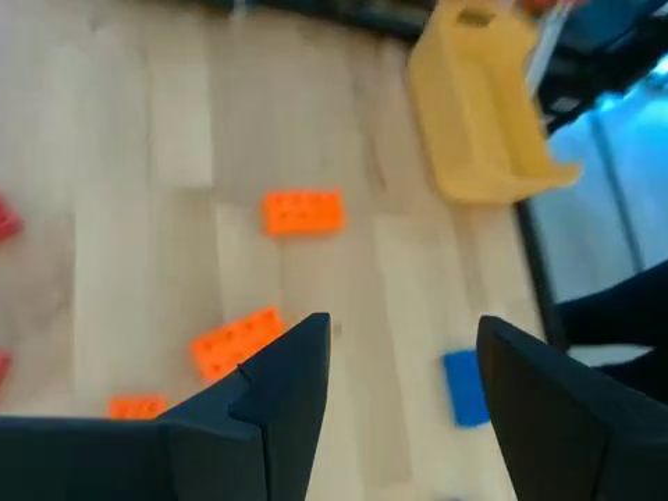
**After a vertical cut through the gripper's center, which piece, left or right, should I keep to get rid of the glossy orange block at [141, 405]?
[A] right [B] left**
A

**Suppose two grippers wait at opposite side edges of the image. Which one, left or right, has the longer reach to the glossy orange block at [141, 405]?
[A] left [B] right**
B

